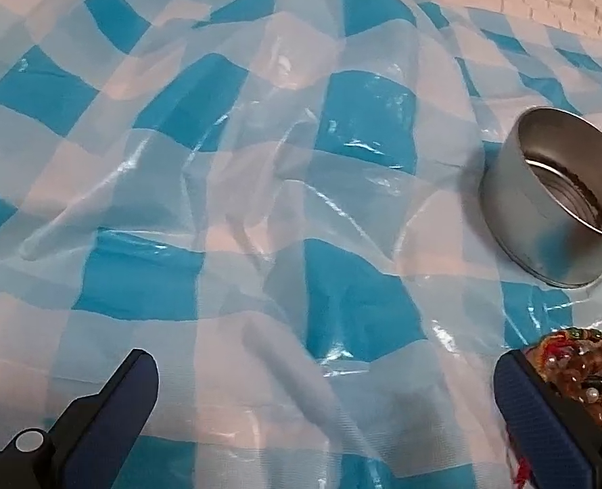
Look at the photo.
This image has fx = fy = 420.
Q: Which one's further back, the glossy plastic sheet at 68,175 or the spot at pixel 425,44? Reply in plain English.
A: Probably the spot at pixel 425,44.
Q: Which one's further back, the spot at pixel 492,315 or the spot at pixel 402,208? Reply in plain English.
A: Probably the spot at pixel 402,208.
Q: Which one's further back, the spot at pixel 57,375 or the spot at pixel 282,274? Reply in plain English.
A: Probably the spot at pixel 282,274.
